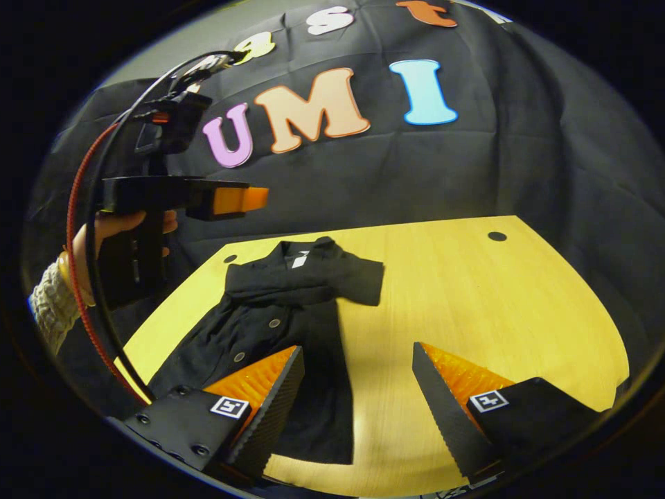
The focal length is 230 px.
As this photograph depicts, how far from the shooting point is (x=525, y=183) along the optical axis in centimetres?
52.9

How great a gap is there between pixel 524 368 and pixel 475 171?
644 millimetres

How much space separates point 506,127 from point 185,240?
5.155 ft

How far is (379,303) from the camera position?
0.37m

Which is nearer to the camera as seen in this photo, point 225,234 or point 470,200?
point 470,200

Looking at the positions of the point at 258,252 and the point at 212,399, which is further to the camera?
the point at 258,252

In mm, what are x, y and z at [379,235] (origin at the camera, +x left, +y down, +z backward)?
(-132, -47, -630)

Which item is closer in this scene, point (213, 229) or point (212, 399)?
point (212, 399)

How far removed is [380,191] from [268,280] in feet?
1.64

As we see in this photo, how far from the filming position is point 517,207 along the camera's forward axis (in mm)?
579

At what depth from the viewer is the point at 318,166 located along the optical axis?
2.442 ft

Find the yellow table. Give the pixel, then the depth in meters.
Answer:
[466, 305], 0.309 meters

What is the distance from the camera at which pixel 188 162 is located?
0.87 m

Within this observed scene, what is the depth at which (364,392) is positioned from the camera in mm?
221

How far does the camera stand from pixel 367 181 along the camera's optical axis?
0.72 meters

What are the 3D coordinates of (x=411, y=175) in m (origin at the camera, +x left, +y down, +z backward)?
(-0.243, -0.271, -0.664)

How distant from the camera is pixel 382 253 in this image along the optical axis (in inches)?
20.96

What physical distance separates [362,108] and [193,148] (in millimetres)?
770
